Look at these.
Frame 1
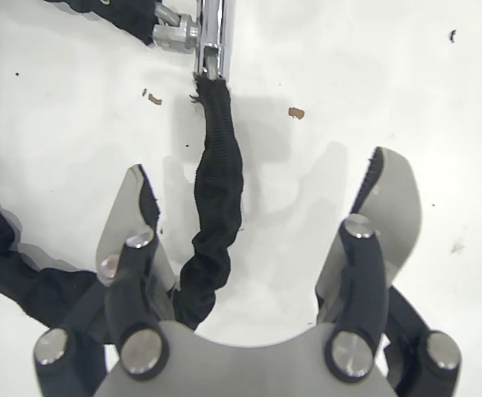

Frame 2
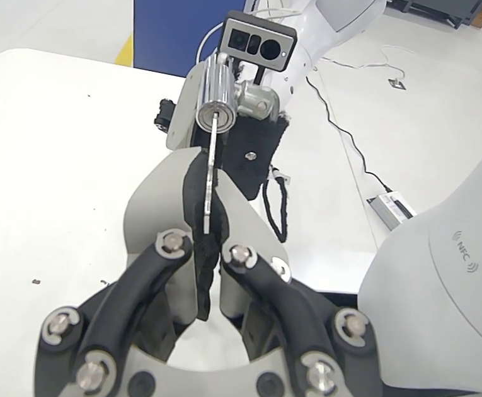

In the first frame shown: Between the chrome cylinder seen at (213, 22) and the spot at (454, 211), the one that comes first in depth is the chrome cylinder seen at (213, 22).
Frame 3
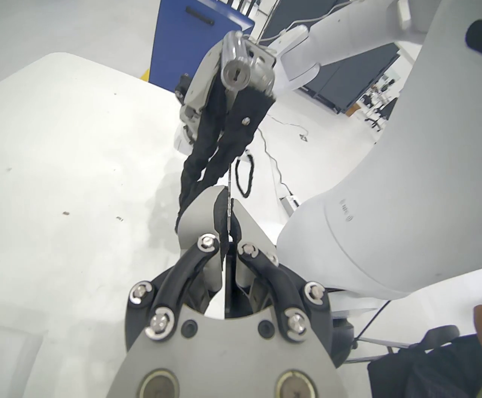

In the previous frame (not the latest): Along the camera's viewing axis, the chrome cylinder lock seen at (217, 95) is 14.4 cm out.
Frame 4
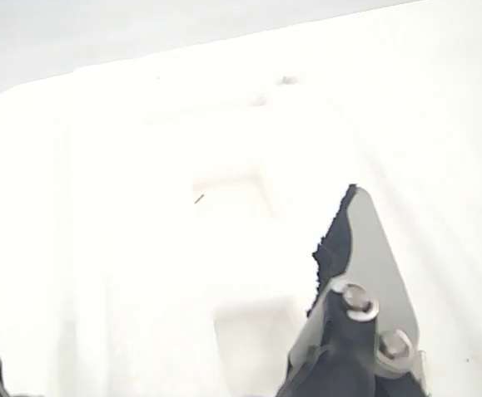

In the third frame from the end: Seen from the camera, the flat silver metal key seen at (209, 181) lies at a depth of 12.5 cm.
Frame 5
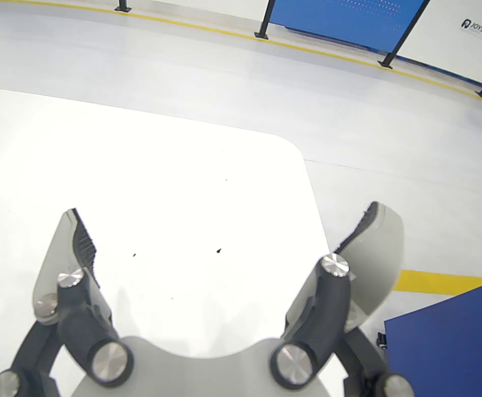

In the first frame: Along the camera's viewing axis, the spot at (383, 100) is 15.1 cm out.
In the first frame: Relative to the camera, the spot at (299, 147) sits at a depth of 15.8 cm.
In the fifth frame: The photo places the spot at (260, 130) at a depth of 152.3 cm.
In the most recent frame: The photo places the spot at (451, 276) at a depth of 121.0 cm.
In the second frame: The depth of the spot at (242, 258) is 9.0 cm.
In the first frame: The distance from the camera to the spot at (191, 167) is 16.2 cm.
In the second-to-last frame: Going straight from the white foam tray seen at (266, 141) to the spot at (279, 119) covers 2.2 cm.
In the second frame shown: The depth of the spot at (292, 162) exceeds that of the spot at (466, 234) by 126.9 cm.
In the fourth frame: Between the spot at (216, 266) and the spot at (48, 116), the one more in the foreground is the spot at (216, 266).
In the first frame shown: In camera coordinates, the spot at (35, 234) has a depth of 17.3 cm.
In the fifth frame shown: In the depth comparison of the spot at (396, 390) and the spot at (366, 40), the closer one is the spot at (396, 390).
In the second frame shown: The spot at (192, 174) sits 12.1 cm from the camera.
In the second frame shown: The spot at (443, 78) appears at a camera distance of 271.6 cm.
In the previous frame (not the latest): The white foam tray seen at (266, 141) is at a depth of 28.1 cm.
